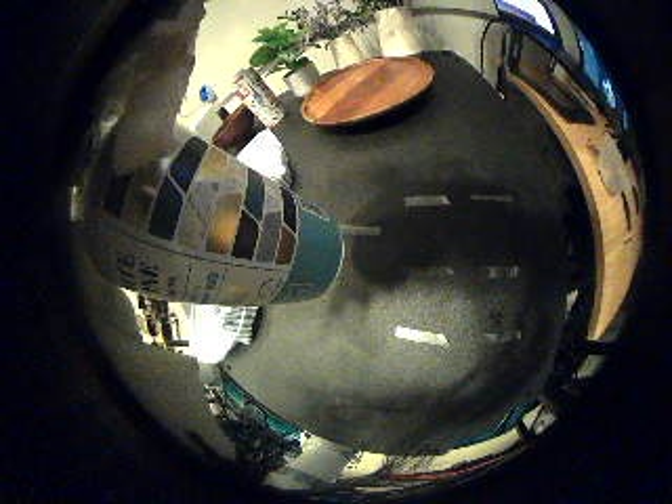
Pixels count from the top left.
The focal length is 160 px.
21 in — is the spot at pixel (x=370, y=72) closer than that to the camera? yes
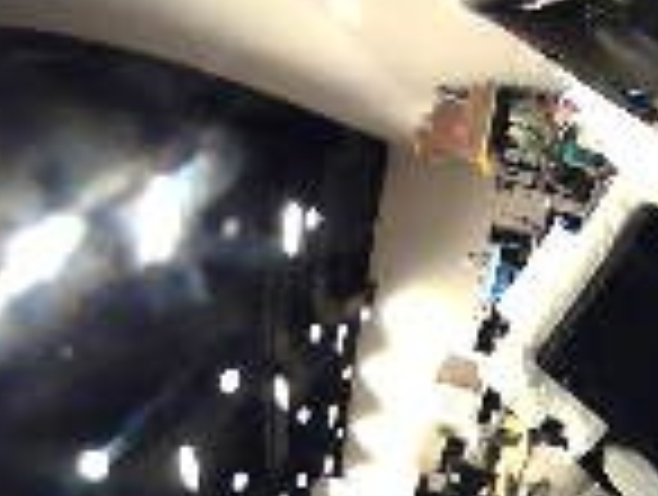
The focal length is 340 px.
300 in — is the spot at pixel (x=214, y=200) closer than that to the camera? yes
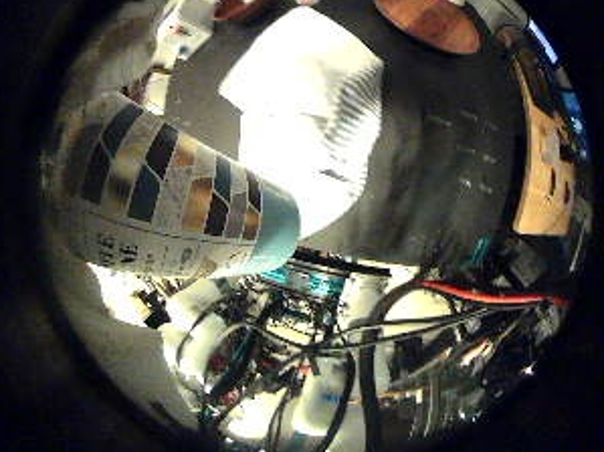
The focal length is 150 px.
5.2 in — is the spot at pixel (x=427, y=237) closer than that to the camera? no
